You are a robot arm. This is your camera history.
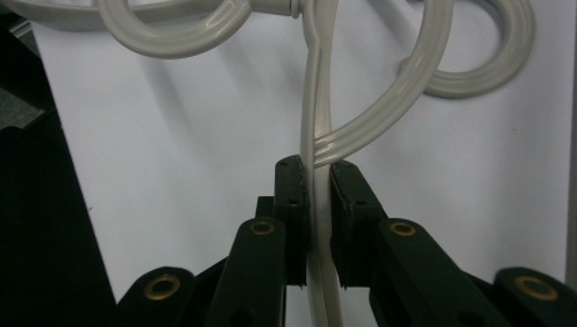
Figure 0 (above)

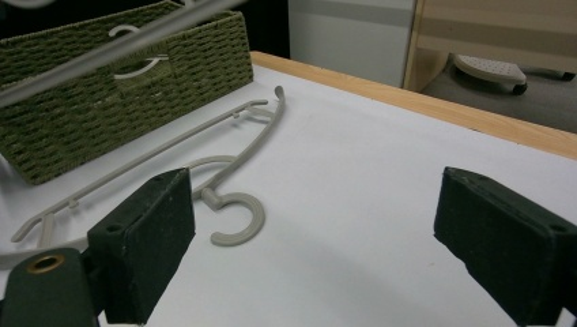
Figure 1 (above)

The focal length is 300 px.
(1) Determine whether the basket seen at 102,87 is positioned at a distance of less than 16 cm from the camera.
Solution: no
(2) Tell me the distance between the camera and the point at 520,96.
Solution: 152.6 cm
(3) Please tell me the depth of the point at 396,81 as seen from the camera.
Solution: 149.6 cm
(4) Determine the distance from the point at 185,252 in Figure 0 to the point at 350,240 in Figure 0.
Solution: 9.5 cm
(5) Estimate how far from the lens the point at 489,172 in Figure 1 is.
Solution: 32.7 cm
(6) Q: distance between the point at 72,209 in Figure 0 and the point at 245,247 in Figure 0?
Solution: 20.7 cm
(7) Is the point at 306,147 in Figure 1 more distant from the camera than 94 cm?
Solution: no
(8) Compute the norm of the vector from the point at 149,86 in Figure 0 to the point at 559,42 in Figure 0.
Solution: 19.8 cm
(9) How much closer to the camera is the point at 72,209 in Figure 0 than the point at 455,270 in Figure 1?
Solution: 3.4 cm
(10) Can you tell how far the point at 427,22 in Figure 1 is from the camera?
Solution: 128.6 cm
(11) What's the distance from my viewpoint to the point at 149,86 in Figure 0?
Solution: 16.1 cm
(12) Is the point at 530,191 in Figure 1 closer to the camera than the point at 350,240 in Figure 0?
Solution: no
